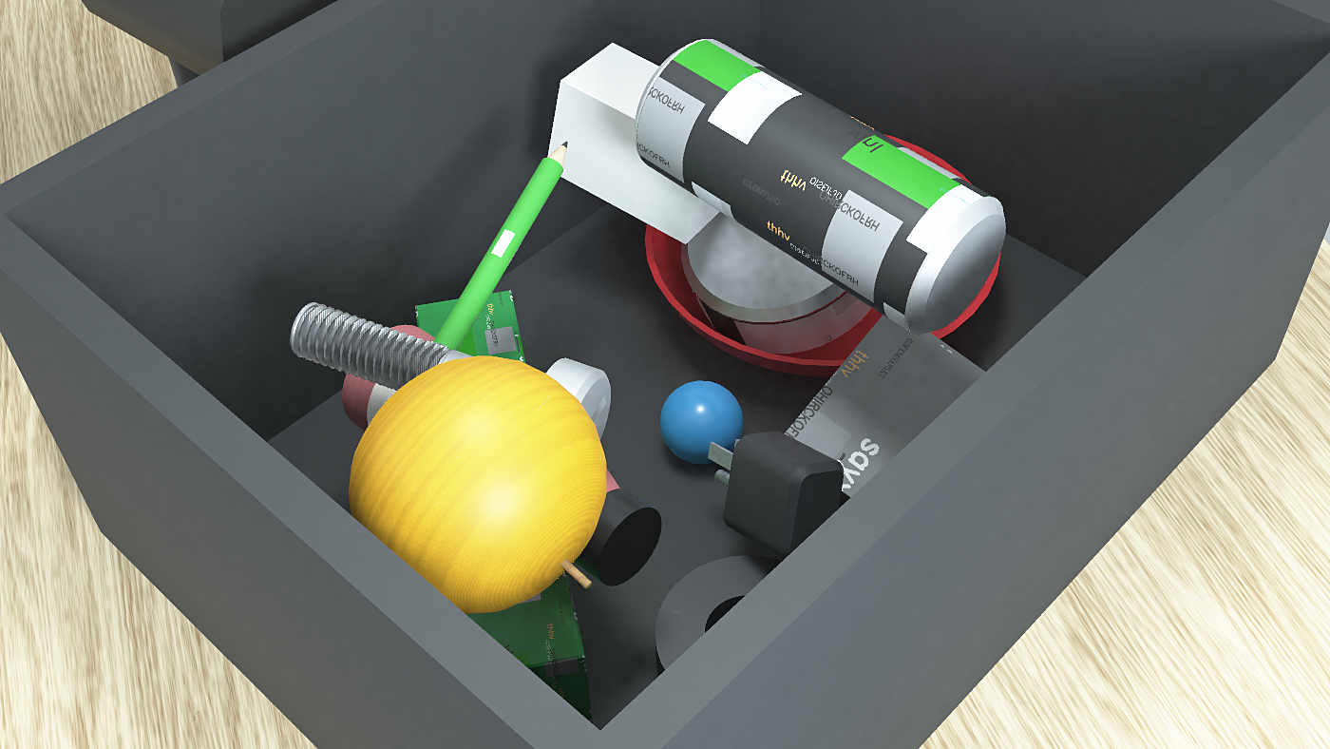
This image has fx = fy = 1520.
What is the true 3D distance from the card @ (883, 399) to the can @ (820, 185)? It's about 11.5cm.
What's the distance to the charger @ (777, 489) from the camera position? I'd estimate 54.0cm.
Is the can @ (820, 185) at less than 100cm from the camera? yes
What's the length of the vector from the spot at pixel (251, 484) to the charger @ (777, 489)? The distance is about 20.0cm.
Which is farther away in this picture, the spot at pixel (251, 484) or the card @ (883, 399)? The card @ (883, 399), by depth.
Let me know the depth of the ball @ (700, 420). 60.2cm.
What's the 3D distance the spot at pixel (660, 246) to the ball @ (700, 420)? Close to 10.2cm.
